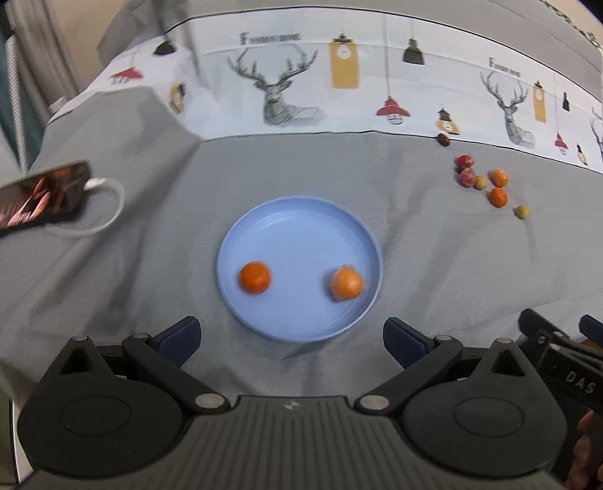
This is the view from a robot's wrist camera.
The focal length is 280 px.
Give me the range from the camera to the spot at pixel (302, 166). Reply in plain English.
Around 46.7 centimeters.
Estimate the distance from the camera to the point at (174, 222). Reply in plain English.
Depth: 38.8 centimeters.
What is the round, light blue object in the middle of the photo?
It is a light blue plate.
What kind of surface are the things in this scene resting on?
A surface covered with grey cloth
How much farther than the point at (352, 428) is the point at (322, 207) from the camera? Reply in plain English.
That's about 34.2 centimeters.
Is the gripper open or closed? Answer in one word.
Open
